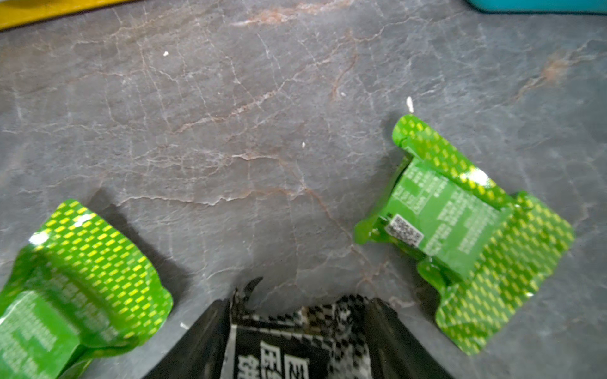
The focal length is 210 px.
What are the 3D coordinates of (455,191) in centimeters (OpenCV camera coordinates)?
(6.7, 0.1, 9.0)

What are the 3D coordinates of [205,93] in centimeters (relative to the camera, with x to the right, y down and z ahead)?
(-5.2, -5.0, 12.0)

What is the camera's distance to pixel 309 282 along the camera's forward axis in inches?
3.97

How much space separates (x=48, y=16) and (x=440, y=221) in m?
0.239

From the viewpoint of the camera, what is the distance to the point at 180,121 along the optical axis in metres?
0.117

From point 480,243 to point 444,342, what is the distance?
0.148ft

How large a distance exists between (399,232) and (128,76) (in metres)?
0.164

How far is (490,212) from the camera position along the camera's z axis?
0.089 metres

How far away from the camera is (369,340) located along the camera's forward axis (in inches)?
3.52

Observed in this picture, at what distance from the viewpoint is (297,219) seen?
0.106 meters

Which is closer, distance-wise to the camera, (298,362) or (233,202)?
(298,362)

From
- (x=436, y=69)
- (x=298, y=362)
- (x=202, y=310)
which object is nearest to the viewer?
(x=298, y=362)

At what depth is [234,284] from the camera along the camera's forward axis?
0.101 metres

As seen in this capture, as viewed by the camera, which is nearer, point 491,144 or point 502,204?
point 502,204

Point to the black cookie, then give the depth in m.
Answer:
(282,354), 0.079 m

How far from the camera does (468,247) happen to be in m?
0.087

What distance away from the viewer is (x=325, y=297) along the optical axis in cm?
9.9

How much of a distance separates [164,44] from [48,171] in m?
0.091
